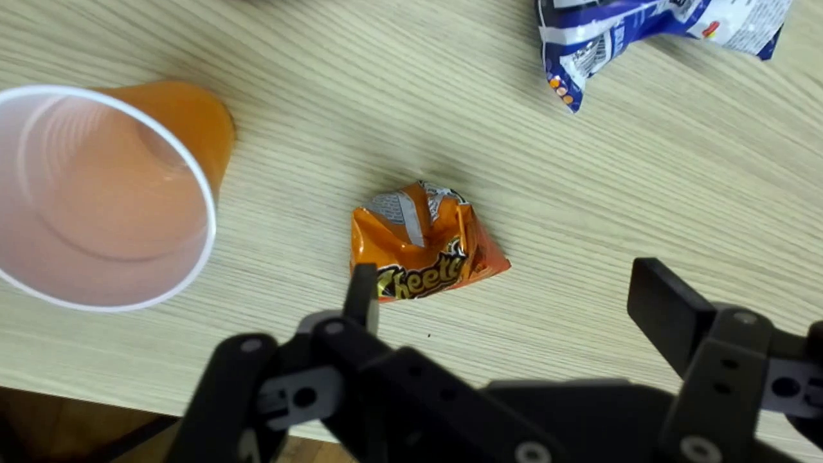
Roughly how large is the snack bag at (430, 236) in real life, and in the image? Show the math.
Actual span ~ 7.9 cm
Edge pixels: (349, 265), (479, 220)
Span in pixels = sqrt((479 - 349)**2 + (265 - 220)**2) = 138 px
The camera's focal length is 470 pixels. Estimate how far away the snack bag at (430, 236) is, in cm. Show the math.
Depth = focal length * actual span / span in pixels = 470 * 7.9 / 138 = 26.9 cm
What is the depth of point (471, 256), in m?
0.265
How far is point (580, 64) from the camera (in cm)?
24.9
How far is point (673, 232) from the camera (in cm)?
35.2
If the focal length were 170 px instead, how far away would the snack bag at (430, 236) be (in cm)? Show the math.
Depth = focal length * actual span / span in pixels = 170 * 7.9 / 138 = 9.7 cm
